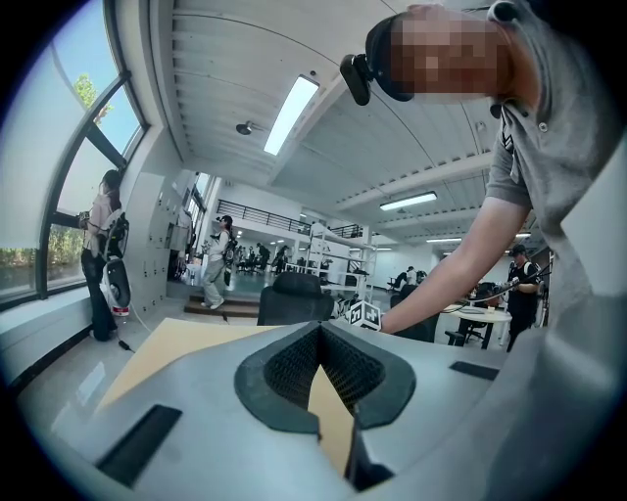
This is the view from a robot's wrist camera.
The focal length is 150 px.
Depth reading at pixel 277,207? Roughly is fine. 5.2 m
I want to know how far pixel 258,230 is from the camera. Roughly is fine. 5.0 m
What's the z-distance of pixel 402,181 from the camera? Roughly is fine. 2.4 m
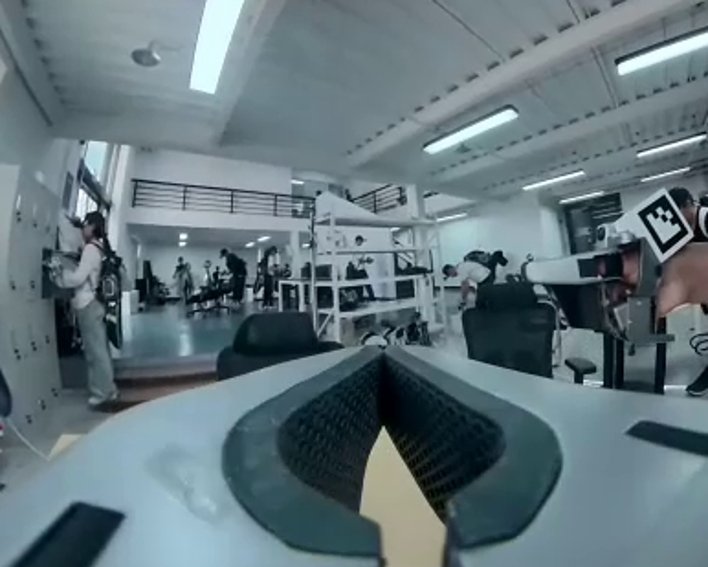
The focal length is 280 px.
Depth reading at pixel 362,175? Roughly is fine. 4.0 m
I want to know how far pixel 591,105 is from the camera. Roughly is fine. 2.3 m
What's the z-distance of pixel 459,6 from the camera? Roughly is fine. 1.2 m
